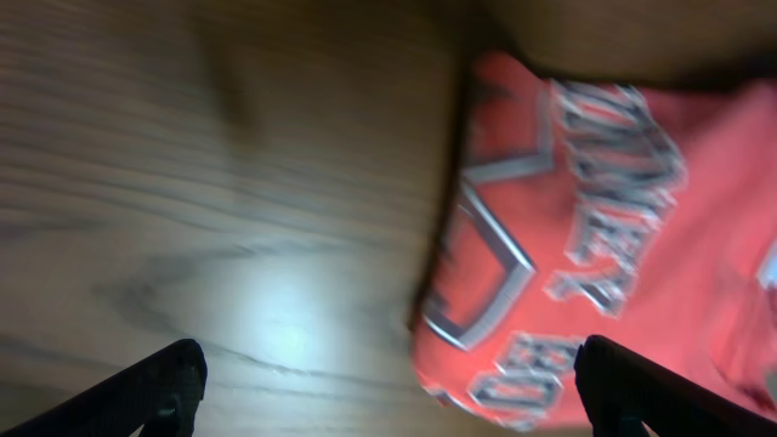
[request] Compute the distance along the gripper's forward axis from the finger tips to the red fabric located at x=692, y=317.
A. 0.099 meters
B. 0.067 meters
[reply] A. 0.099 meters
[request] If you want to line up with the red fabric located at x=692, y=317, is it a left or a right move?
A. left
B. right
[reply] B. right
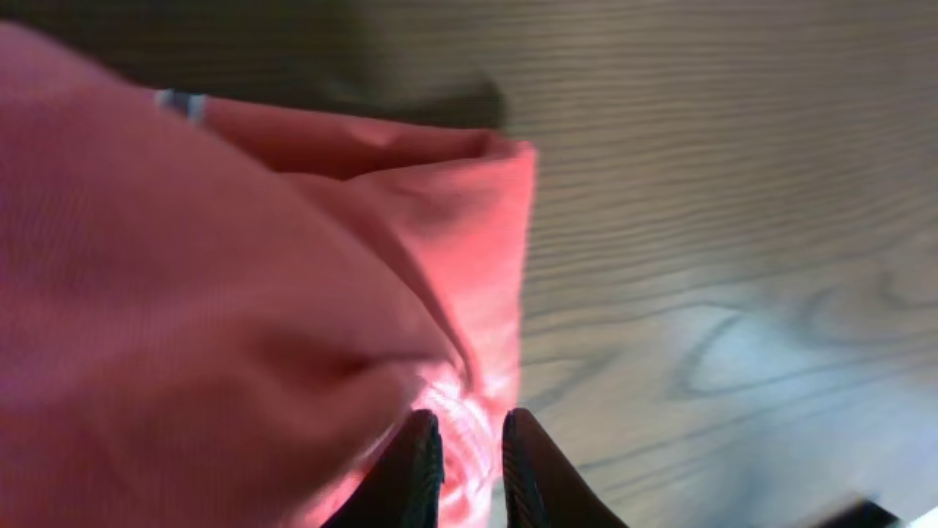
[request] Compute the distance along the gripper's forward axis from the finger tips to the red cloth located at x=249, y=307.
A. 0.020 meters
B. 0.084 meters
C. 0.171 meters
D. 0.041 meters
[reply] D. 0.041 meters
[request] If you want to line up with the red cloth located at x=249, y=307, is it a left or a right move?
A. left
B. right
[reply] A. left
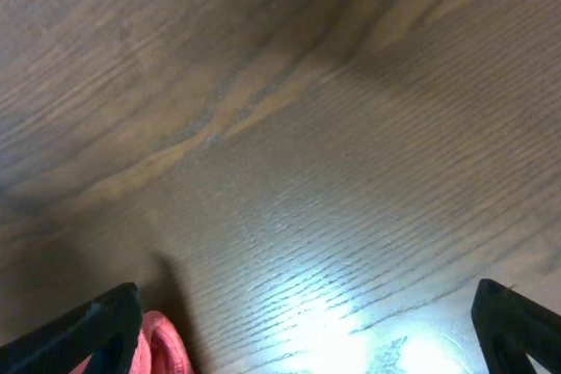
[request] Compute the distance along the gripper's forward axis from the finger tips to the red cloth located at x=160, y=354.
A. 0.032 meters
B. 0.099 meters
C. 0.056 meters
D. 0.175 meters
[reply] B. 0.099 meters
[request] If you want to line up with the red cloth located at x=160, y=354, is it a left or a right move?
A. right
B. left
[reply] B. left
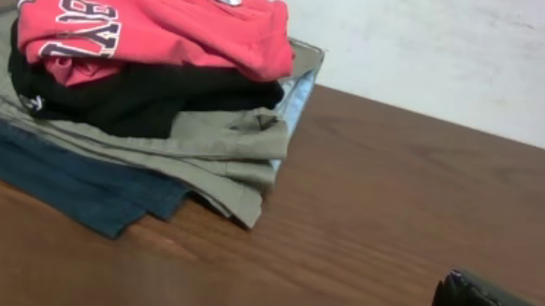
[request] Compute the distance along the gripper's forward axis from the finger tips to the red cloth located at x=115, y=3.
A. 0.136 meters
B. 0.291 meters
[reply] B. 0.291 meters
[request] If you want to line up with the red cloth located at x=115, y=3, is it a left or a right move?
A. left
B. right
[reply] A. left
